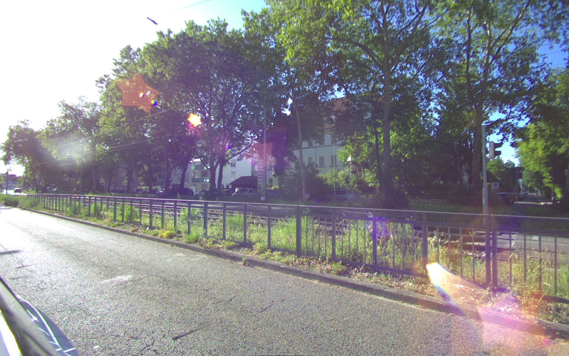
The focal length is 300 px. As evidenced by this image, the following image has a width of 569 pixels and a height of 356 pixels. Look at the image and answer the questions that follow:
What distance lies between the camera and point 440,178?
40.1 metres

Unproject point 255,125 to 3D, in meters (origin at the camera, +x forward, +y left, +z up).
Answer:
(38.95, 3.17, 6.66)

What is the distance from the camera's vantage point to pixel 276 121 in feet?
107

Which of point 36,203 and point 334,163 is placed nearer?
point 36,203

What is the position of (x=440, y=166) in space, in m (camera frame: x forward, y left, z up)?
(38.21, -20.72, 1.32)

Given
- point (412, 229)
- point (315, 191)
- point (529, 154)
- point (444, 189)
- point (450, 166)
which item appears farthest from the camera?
point (529, 154)

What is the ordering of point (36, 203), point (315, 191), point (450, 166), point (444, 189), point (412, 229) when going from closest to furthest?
point (412, 229), point (36, 203), point (315, 191), point (444, 189), point (450, 166)

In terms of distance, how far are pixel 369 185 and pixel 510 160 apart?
64.2 m

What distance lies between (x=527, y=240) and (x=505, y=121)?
19212mm

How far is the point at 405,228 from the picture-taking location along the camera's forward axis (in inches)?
442

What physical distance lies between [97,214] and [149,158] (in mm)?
38375

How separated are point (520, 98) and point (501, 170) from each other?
236ft

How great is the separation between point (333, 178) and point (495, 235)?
37.8 meters

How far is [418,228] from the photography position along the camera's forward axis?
11.1 meters

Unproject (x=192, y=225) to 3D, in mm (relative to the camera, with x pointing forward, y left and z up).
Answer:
(9674, 2865, -1527)

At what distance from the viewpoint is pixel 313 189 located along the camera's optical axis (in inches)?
1093

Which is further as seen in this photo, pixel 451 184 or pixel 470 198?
pixel 451 184

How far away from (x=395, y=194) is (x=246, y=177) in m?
57.2

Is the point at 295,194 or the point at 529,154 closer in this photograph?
the point at 295,194

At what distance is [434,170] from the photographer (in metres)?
34.1

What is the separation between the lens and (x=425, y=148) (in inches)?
1385

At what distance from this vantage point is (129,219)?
1080 cm

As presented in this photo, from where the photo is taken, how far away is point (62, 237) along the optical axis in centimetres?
872
